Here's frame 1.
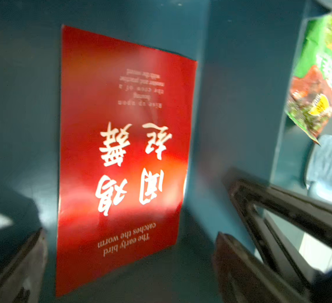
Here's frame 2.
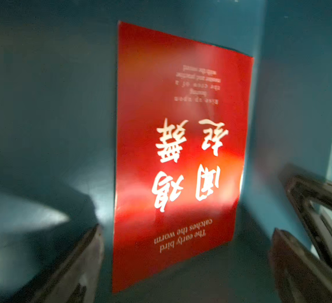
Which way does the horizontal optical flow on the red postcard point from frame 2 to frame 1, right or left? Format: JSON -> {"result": "left"}
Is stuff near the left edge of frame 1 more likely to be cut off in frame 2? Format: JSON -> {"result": "no"}
